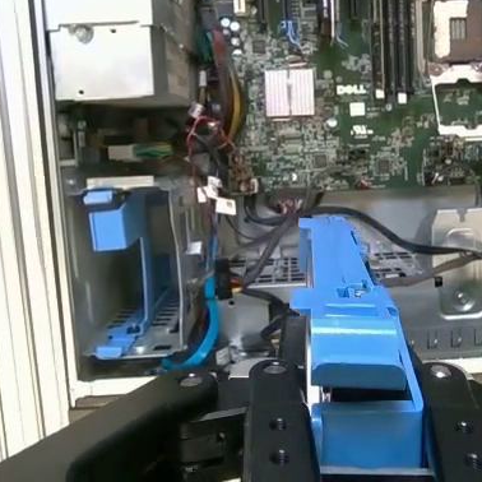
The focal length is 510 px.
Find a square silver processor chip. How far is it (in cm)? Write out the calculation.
Location: (290, 87)
Edge pixels: (265, 93), (314, 93)
Span in pixels = 314 - 265 = 49 px
Real span ≈ 4.4 cm
Depth = focal length · real span / span in pixels = 510 · 4.4 / 49 = 45.8 cm
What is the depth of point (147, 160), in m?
0.411
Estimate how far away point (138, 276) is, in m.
0.467
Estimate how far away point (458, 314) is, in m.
0.408
